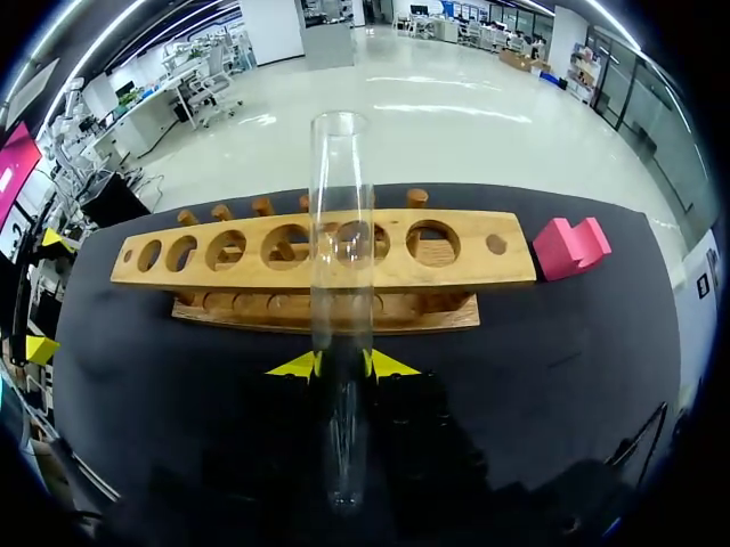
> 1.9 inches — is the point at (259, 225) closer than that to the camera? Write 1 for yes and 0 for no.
0
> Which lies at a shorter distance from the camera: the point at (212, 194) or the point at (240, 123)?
the point at (212, 194)
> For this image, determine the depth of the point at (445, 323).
5.7 inches
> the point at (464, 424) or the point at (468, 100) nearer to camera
the point at (464, 424)
